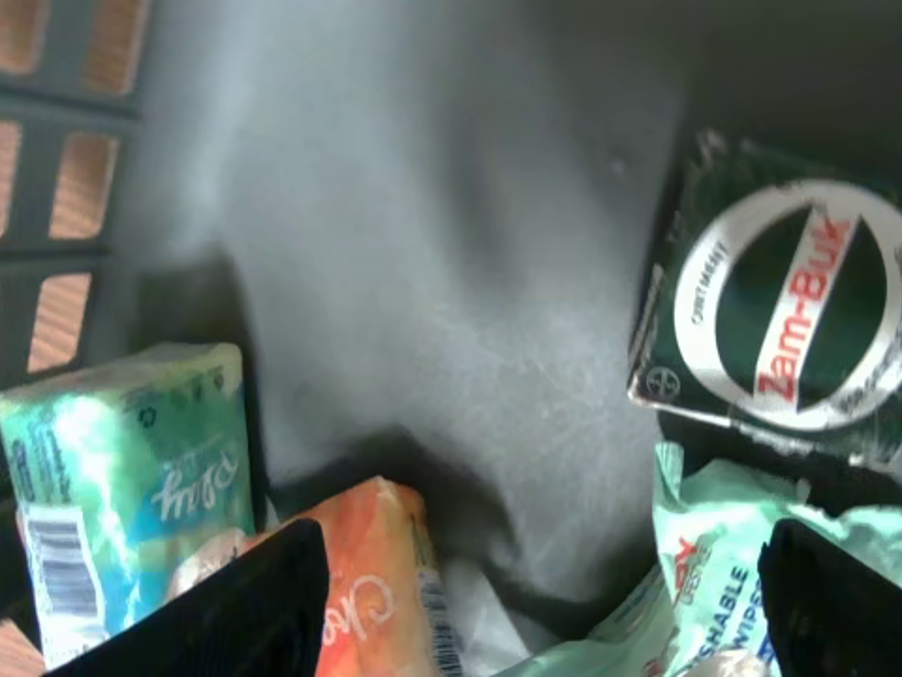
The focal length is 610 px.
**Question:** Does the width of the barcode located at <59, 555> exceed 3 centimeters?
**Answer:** no

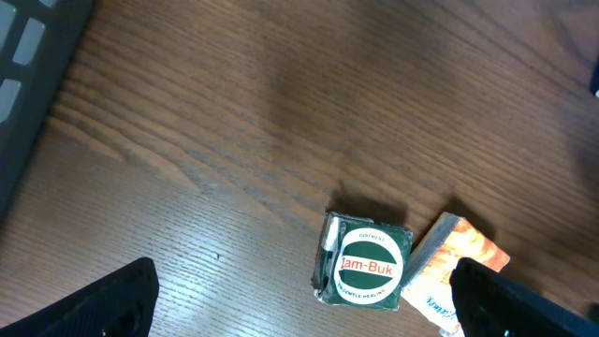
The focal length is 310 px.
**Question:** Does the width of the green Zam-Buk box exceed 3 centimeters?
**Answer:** yes

